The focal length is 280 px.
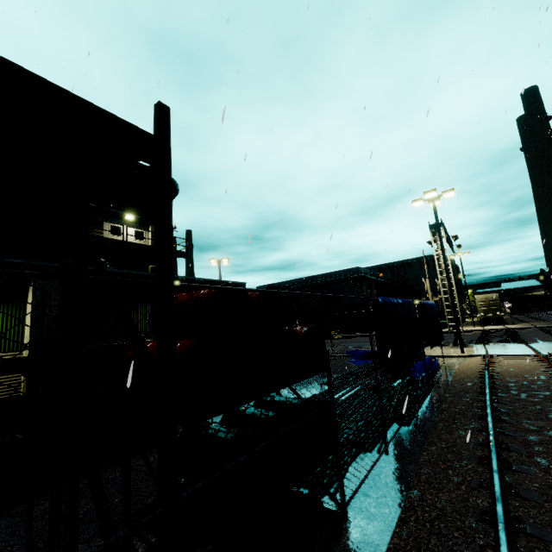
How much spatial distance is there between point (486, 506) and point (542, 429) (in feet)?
11.2

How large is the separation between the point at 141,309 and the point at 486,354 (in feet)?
54.5

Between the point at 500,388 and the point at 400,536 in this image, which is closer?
the point at 400,536

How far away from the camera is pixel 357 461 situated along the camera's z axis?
17.7 feet

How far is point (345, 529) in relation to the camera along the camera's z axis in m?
3.68

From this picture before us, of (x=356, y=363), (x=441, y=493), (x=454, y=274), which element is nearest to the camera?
(x=441, y=493)

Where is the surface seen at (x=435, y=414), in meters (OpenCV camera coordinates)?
(4.30, 3.74, 7.46)

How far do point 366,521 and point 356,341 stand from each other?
3145 cm

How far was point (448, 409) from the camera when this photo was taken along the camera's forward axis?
24.7 ft

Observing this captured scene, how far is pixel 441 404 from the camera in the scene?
824cm

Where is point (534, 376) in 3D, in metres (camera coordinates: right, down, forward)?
(9.16, 3.56, 9.79)

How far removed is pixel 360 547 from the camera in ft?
11.1

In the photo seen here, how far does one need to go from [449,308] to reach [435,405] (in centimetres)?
1343

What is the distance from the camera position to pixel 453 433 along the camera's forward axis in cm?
597

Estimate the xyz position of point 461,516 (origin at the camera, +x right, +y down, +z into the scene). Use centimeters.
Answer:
(236, 307, 353)

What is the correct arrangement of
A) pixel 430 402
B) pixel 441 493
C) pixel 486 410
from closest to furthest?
pixel 441 493 → pixel 486 410 → pixel 430 402

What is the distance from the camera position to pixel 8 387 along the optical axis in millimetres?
7301

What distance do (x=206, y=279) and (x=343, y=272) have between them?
119 feet

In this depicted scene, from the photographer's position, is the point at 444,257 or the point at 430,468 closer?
the point at 430,468

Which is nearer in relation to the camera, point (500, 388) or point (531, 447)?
point (531, 447)

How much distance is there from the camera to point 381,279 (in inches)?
2233

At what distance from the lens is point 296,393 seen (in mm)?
4457

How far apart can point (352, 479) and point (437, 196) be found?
1799 cm
